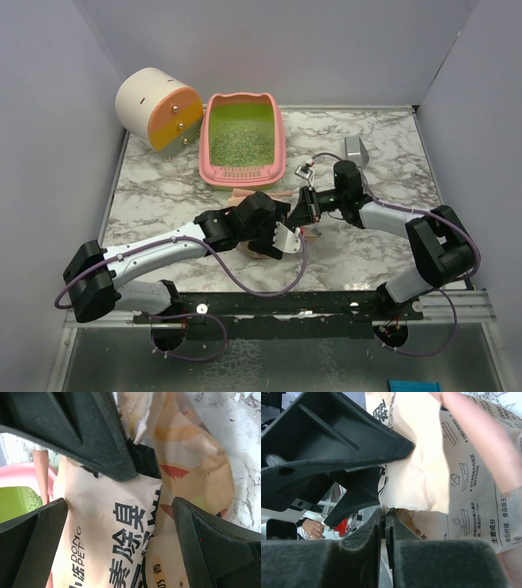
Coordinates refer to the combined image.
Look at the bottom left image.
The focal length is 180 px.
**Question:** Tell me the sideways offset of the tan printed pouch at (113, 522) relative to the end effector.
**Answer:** Roughly 3 mm left for the tan printed pouch at (113, 522).

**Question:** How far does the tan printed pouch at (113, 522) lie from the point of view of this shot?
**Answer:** Maybe 120 mm.

